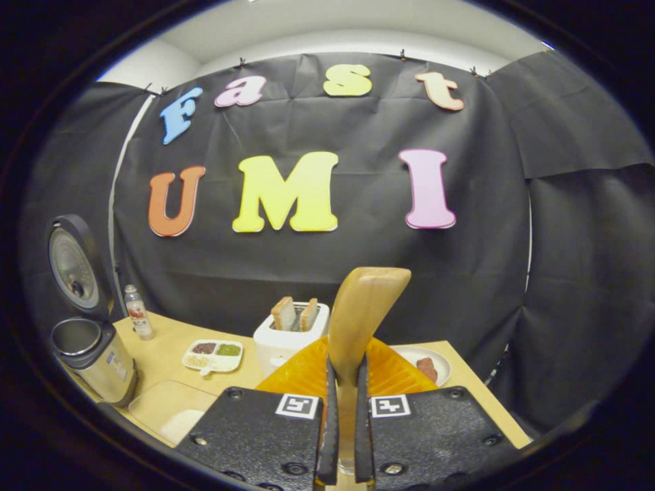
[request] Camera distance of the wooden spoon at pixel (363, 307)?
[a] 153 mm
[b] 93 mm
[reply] b
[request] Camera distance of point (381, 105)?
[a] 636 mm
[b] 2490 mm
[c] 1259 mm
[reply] a
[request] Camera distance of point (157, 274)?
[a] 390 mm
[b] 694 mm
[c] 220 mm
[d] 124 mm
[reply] b
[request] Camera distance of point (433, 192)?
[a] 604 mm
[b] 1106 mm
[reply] a
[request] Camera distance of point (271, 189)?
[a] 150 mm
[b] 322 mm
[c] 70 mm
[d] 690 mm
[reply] d
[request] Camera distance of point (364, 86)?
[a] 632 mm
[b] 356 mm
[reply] a
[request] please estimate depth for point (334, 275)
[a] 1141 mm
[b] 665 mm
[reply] b
